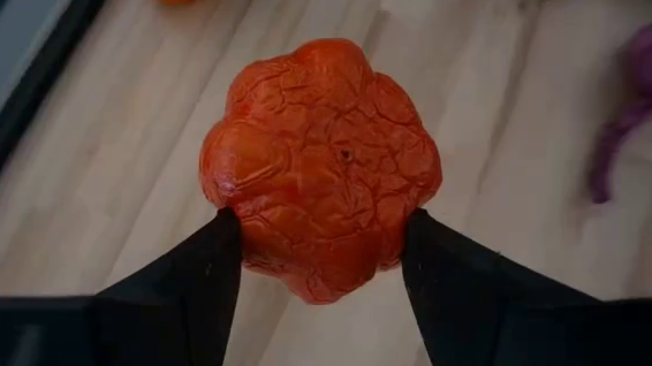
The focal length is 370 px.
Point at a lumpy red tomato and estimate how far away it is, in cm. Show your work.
Pixel: (321, 165)
Edge pixels: (259, 61), (377, 270)
Span in the image = √((377 - 259)² + (270 - 61)²) = 240 px
Real span ≈ 7.1 cm
Distance = focal length · real span / span in the image = 370 · 7.1 / 240 = 10.9 cm
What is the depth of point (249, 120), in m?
0.108
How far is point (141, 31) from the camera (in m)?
0.358
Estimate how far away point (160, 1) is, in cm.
36.6
